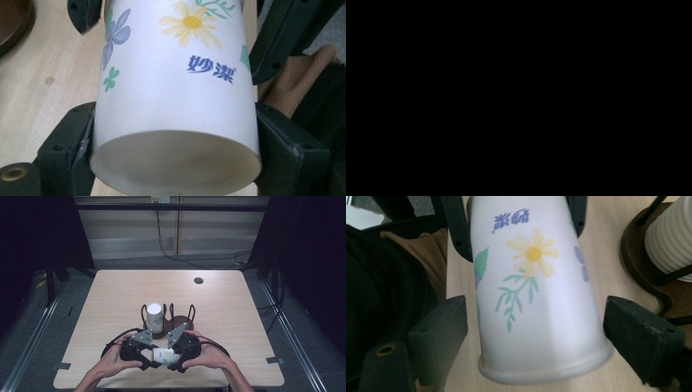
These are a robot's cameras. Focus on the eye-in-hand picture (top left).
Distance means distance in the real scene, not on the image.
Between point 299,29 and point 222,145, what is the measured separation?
0.07 metres

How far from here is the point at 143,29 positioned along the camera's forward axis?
76 millimetres

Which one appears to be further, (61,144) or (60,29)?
(60,29)

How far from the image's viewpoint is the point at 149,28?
7.6 centimetres

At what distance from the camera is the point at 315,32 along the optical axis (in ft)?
1.45

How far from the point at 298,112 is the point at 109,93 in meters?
0.24

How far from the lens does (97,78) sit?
7.35 inches

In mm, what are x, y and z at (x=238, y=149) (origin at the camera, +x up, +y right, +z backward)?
(-12, 16, -67)

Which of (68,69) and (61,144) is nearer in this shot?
(61,144)

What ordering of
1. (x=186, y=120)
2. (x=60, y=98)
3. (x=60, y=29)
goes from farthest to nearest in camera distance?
(x=60, y=29), (x=60, y=98), (x=186, y=120)

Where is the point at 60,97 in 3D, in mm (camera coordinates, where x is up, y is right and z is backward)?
(0, -76, -175)

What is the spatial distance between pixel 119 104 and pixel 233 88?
29 millimetres

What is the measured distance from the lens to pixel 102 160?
0.236ft

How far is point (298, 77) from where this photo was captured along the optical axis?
296 mm

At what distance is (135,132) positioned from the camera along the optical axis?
0.200 ft

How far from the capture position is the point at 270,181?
0.08 m

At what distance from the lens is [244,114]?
70 millimetres

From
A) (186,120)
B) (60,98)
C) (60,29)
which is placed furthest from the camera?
(60,29)

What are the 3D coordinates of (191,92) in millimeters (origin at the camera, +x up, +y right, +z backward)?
(1, 4, -65)

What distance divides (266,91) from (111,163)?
241mm

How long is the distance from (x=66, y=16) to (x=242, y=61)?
0.556 feet

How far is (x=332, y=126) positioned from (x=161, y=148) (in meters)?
0.24
